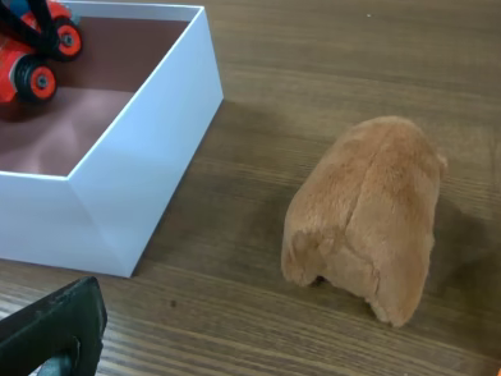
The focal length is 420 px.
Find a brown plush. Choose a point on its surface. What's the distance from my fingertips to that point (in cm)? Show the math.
Where the fingertips would meet: pixel (312, 299), depth ≈ 9.5 cm
Brown plush: pixel (358, 235), depth ≈ 19.6 cm
Forward = object depth - fingertip depth = 19.6 - 9.5 = 10.1 cm
Right of the fingertips ≈ 2.2 cm
Down from the fingertips ≈ 0.7 cm
Distance = √(forward² + right² + down²) = √(10.1² + 2.2² + 0.7²) = 10.4 cm
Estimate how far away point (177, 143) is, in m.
0.305
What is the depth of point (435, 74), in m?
0.414
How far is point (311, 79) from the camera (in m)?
0.413
